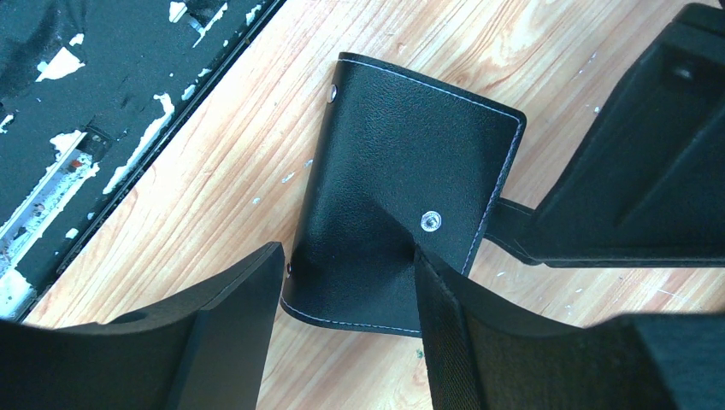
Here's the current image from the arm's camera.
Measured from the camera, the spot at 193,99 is 14.1 centimetres away.
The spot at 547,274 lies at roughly 19.9 centimetres from the camera.
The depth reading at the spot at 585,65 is 17.6 centimetres.
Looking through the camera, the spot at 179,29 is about 13.4 centimetres away.
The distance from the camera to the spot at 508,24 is 16.2 centimetres.
